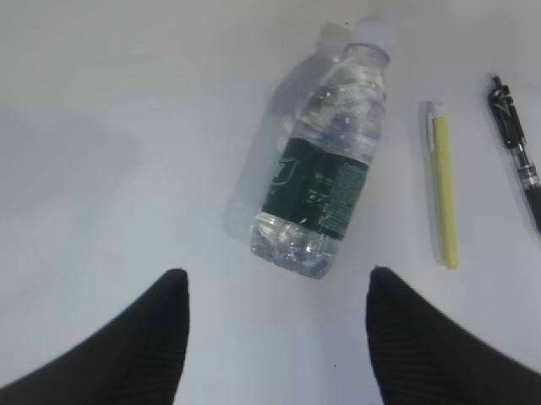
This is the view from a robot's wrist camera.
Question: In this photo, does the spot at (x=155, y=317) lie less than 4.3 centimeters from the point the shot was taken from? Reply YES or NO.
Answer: NO

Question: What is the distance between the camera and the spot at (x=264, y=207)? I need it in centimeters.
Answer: 27.8 centimeters from the camera.

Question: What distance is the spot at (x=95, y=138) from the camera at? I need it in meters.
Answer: 0.307 meters or so.

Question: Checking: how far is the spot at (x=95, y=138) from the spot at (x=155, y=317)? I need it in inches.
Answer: Straight line: 9.8 inches.

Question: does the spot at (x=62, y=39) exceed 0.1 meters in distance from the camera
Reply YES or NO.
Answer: YES

